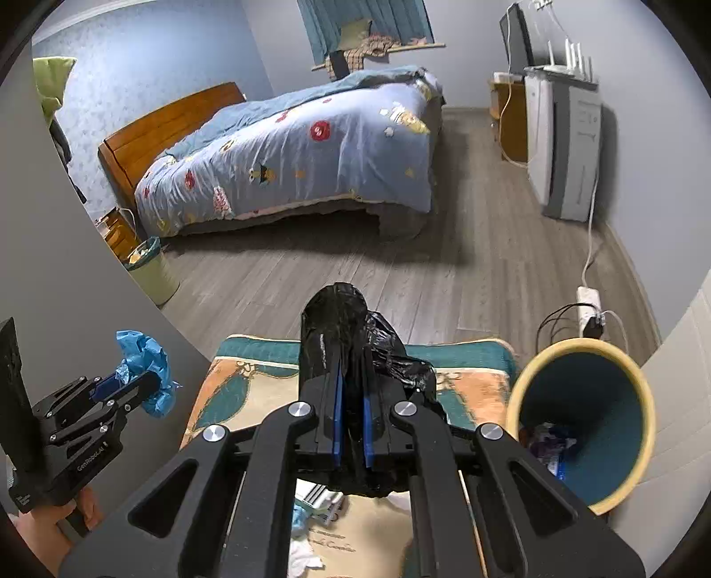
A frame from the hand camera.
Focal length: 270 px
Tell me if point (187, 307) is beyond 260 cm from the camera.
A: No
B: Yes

A: No

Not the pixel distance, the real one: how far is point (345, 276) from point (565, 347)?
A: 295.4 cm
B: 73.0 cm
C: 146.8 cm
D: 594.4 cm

B: 73.0 cm

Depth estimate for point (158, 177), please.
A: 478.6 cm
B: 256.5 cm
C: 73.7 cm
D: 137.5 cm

D: 137.5 cm

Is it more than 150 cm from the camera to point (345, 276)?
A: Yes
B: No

B: No

